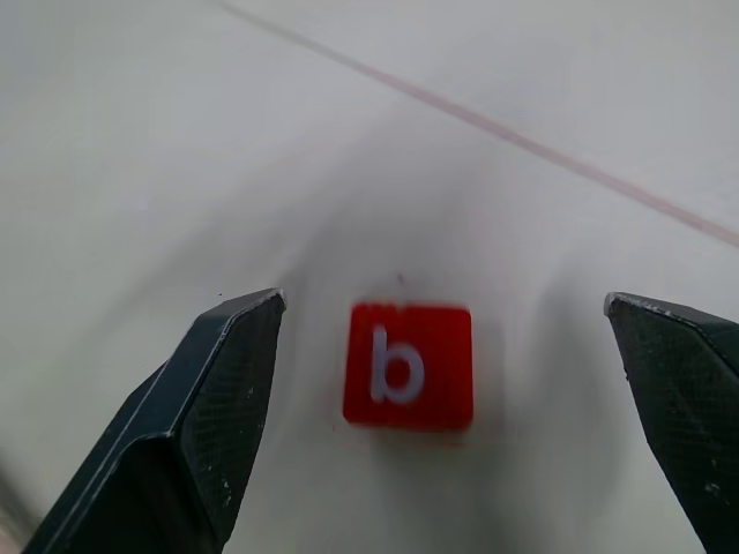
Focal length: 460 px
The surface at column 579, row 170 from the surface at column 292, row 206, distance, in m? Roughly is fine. Approx. 0.09 meters
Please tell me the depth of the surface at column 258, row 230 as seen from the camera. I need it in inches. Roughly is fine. Approx. 5 inches
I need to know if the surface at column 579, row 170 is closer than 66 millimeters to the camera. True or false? False
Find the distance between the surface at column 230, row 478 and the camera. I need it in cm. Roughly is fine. Approx. 7 centimeters
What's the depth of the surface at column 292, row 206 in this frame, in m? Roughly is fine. Approx. 0.13 meters
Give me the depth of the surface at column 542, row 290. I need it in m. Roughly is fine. Approx. 0.12 meters
